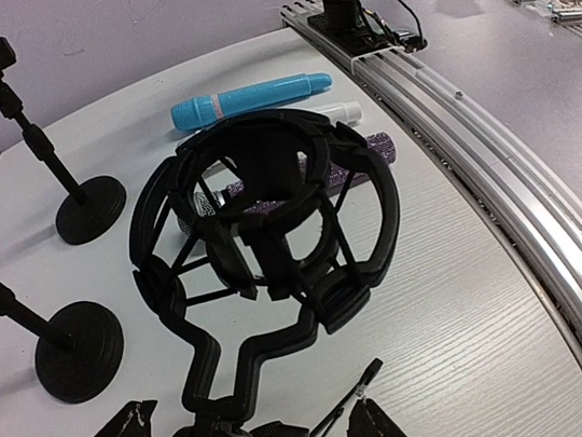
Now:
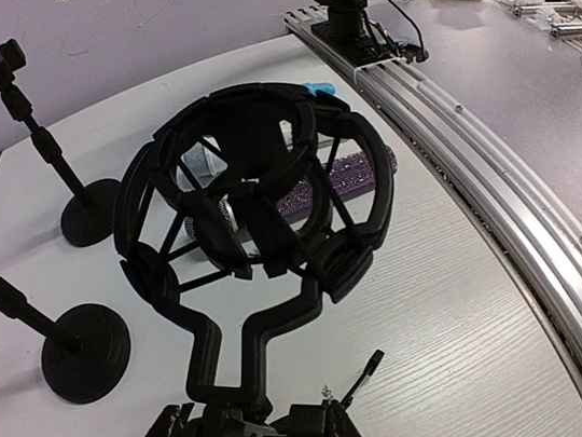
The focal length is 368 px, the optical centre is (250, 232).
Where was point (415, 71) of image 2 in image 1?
[413, 59]
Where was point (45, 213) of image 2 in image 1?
[41, 212]
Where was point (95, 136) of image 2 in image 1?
[91, 134]
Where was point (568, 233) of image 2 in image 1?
[576, 219]
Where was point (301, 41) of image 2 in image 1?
[298, 34]
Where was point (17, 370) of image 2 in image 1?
[12, 370]
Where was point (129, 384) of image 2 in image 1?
[122, 383]
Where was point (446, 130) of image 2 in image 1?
[446, 116]
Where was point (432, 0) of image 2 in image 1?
out of view
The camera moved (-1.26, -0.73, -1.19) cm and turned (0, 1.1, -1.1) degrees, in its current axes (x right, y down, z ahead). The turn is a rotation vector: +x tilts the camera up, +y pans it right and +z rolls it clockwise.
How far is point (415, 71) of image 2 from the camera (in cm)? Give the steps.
Same point in image 1: (413, 59)
Lens distortion: too large to triangulate
Estimated depth ≈ 50.1 cm
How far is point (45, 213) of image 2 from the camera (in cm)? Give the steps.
Same point in image 1: (41, 212)
Lens distortion: too large to triangulate
Estimated depth ≈ 51.0 cm
